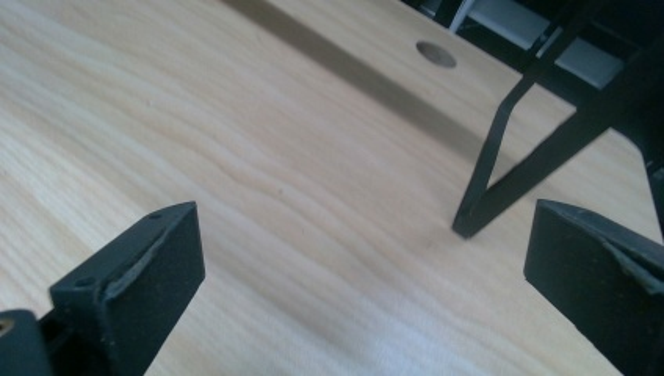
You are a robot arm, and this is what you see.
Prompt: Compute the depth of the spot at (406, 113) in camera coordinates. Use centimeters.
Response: about 23.3 cm

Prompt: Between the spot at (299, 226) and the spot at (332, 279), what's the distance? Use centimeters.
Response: about 2.7 cm

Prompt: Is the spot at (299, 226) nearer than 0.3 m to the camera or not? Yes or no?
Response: yes

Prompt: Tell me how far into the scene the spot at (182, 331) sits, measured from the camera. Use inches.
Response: about 4.3 in

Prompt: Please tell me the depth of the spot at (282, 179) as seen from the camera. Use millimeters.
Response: about 162 mm

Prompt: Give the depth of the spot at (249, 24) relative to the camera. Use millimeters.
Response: about 239 mm

